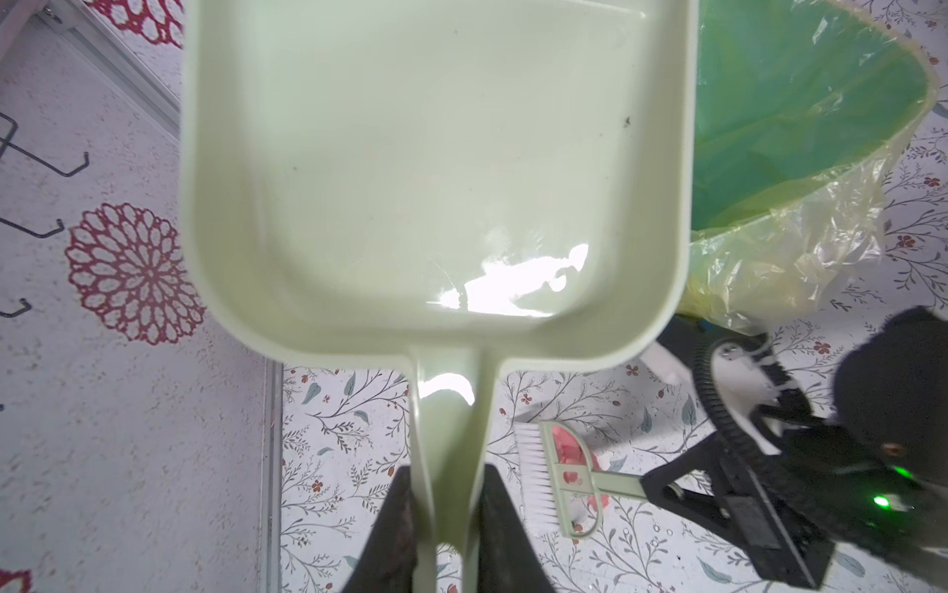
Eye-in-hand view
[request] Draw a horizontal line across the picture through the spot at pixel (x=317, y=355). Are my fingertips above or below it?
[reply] below
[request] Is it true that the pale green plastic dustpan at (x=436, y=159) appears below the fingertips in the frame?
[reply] no
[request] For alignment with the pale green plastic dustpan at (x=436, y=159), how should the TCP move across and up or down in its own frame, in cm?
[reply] 0.2 centimeters left / 7.8 centimeters up
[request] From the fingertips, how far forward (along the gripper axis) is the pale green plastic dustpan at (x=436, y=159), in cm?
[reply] approximately 4.0 centimeters
